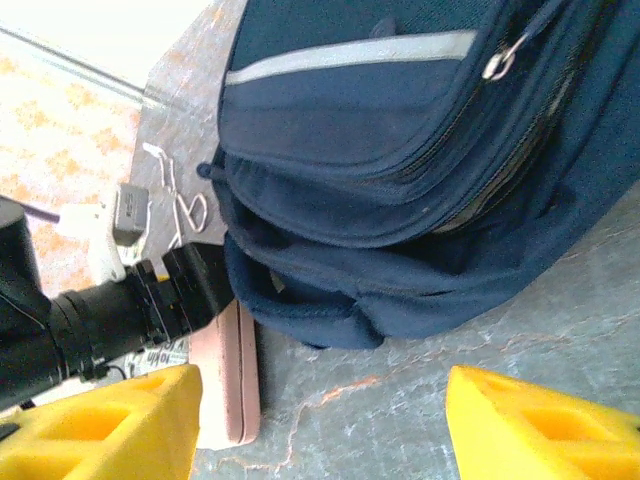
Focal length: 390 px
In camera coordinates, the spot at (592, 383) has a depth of 16.6 centimeters.
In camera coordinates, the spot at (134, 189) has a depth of 32.0 centimeters.
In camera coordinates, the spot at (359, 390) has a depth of 25.2 centimeters.
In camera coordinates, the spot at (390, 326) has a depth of 20.5 centimeters.
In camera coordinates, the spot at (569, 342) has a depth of 17.4 centimeters.
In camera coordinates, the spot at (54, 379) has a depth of 24.3 centimeters.
